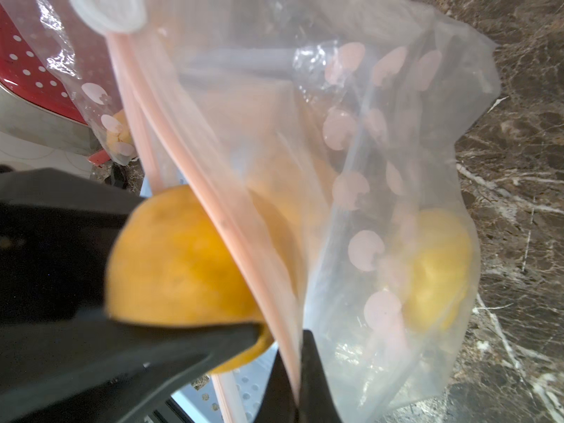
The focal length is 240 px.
Q1. From the camera, how far is the surface at (x=506, y=282)? Reply in plain English.
A1. 18.6cm or so.

Q2. Find the distance between the surface at (x=483, y=41) and the surface at (x=524, y=376). Reply in plain English.
A2. Around 27.2cm, point to point.

Q3. What's the z-distance of the surface at (x=300, y=330) from the camera? Reply in plain English.
A3. About 8.1cm from the camera.

Q4. Next, the distance between the surface at (x=300, y=330) and the surface at (x=506, y=282). Reply in plain English.
A4. 21.0cm or so.

